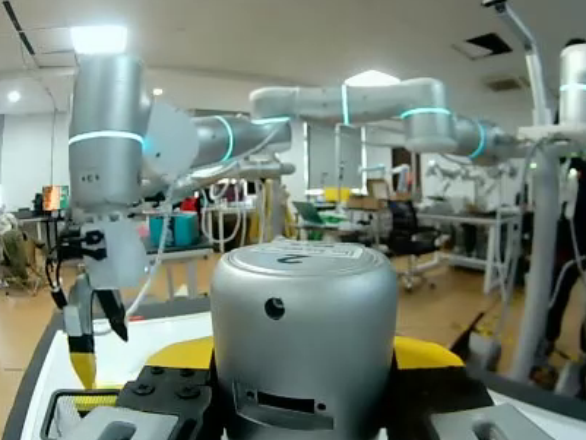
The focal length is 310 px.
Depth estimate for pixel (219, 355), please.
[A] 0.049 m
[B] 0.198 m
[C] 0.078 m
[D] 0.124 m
[C] 0.078 m
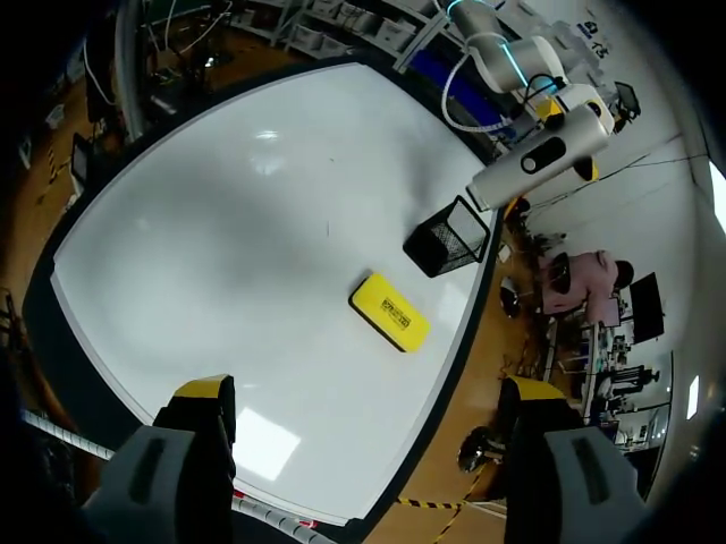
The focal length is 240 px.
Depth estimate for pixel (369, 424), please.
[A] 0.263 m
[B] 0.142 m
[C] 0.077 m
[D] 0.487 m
[A] 0.263 m
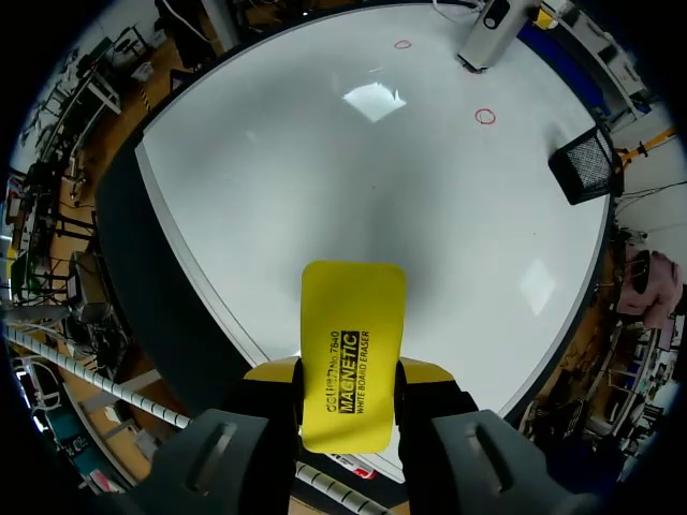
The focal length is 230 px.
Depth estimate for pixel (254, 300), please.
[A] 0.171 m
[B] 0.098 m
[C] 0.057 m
[A] 0.171 m
